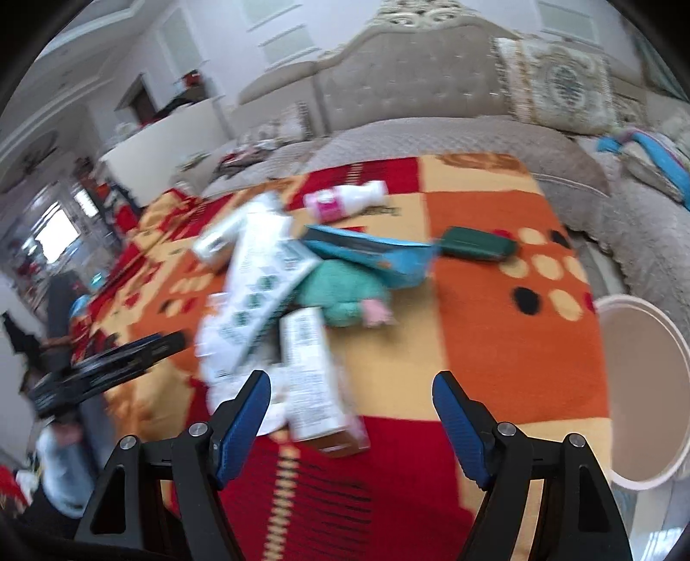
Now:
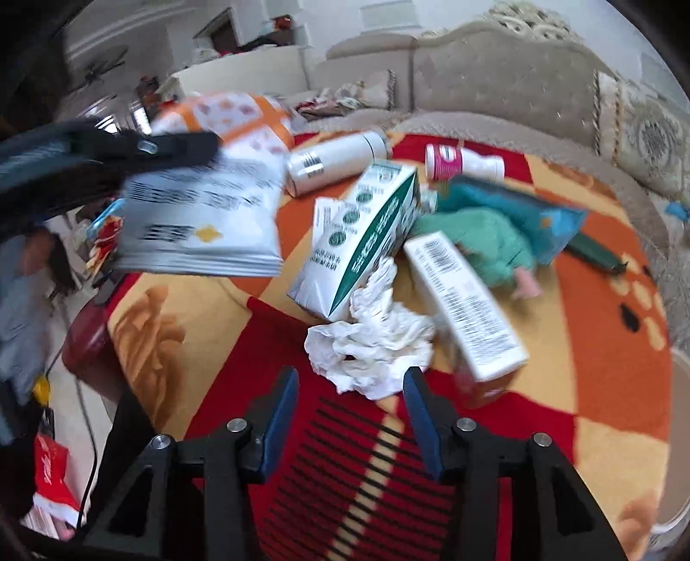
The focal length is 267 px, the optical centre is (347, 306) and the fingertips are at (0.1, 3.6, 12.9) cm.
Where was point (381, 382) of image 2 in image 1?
[268, 421]
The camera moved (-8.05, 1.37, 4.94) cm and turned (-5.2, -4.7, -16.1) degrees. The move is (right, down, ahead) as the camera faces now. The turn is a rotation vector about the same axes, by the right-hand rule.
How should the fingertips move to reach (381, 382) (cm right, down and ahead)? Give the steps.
Same point in image 1: (268, 421)
Lens distortion: too large to triangulate
Depth by eye ~ 14.3 cm
Right of the camera ~ 1.9 cm
Down from the camera ~ 4.2 cm
From the fingertips = (right, down, depth) - fingertips = (1.9, 4.2, 14.3) - (0.1, 3.6, 12.9) = (1.8, 0.6, 1.4) cm
Between the fingers? maybe
